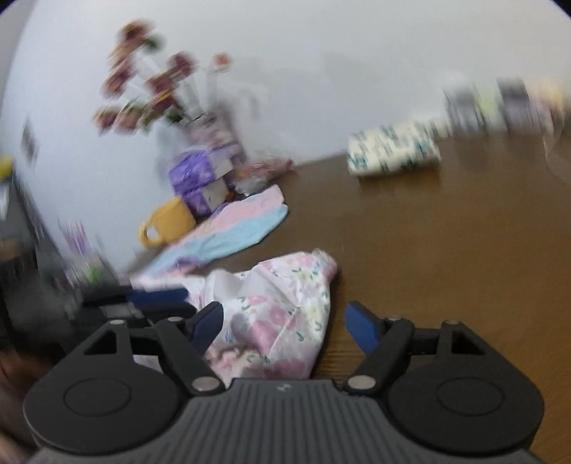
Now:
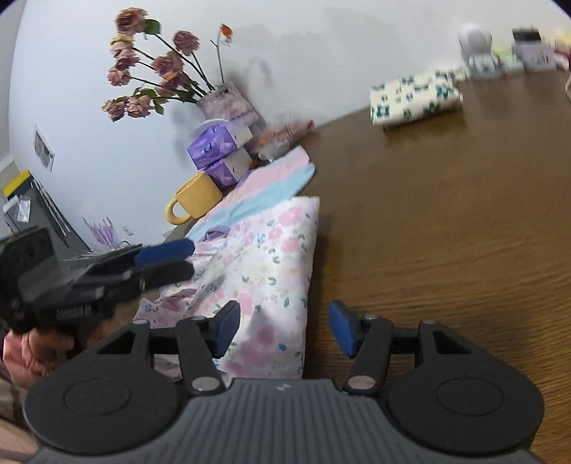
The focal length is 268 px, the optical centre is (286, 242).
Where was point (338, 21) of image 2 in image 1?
[330, 63]
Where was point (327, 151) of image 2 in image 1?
[301, 194]
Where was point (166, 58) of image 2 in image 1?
[159, 79]
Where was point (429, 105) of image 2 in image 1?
[407, 162]
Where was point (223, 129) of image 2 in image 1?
[205, 158]
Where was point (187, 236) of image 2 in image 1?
[159, 261]
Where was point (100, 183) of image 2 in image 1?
[79, 191]
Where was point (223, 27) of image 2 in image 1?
[222, 56]
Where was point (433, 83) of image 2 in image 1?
[413, 139]
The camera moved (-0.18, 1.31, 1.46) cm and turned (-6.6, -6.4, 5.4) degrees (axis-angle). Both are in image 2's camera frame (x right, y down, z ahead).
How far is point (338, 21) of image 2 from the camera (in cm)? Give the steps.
Match in image 1: (330, 63)
Lens distortion: too large to triangulate
Estimated depth ≈ 47.5 cm
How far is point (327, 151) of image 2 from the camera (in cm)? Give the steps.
Match in image 1: (301, 194)
Lens distortion: small
Without the rotation = (301, 194) rotated by (6.6, 6.4, -5.4) degrees = (326, 158)
Parallax in y = 158 − 151 = 7 px, too small to triangulate
Estimated depth ≈ 47.3 cm
